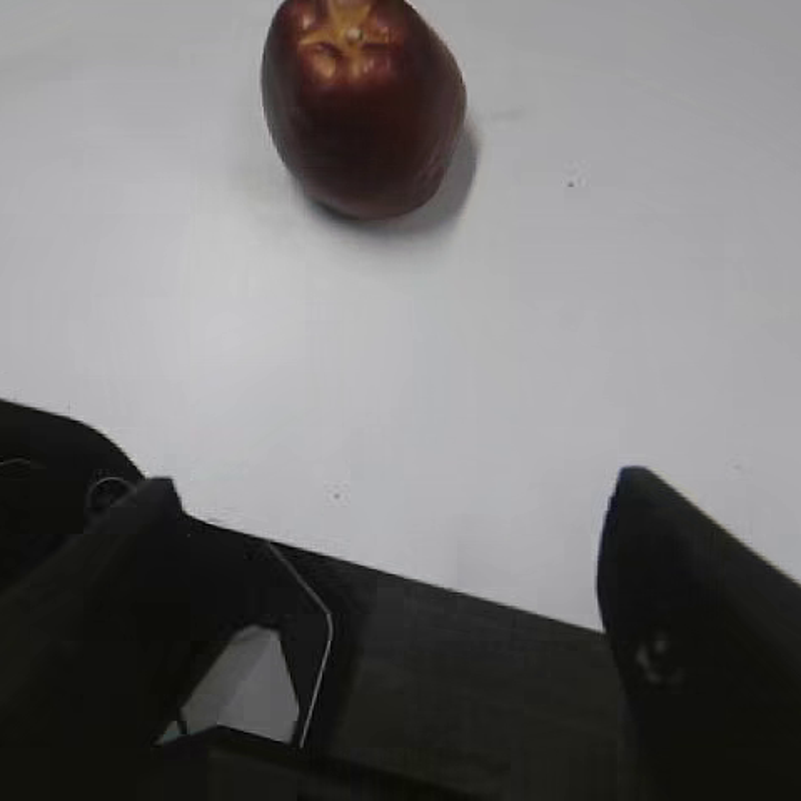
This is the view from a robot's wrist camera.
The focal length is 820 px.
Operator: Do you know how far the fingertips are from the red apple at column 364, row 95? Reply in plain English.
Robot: The distance from the fingertips to the red apple at column 364, row 95 is 18 cm.
